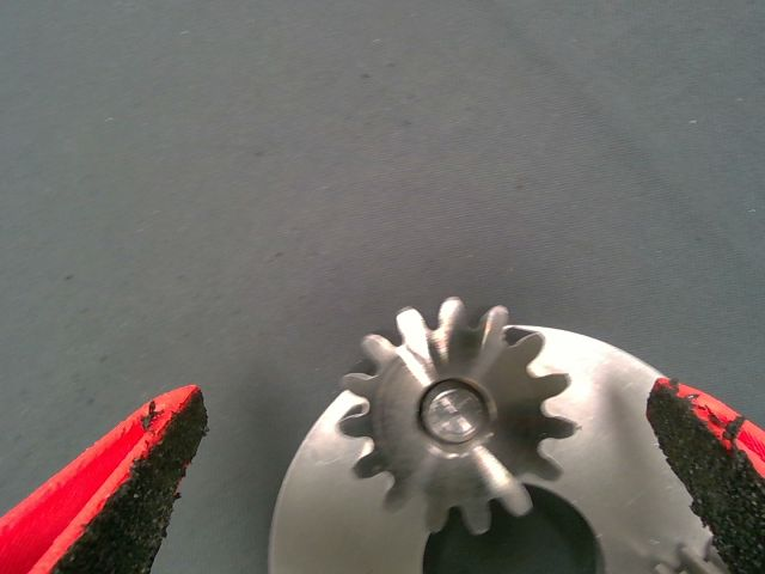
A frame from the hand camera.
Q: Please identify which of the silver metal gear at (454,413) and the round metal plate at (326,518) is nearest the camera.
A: the silver metal gear
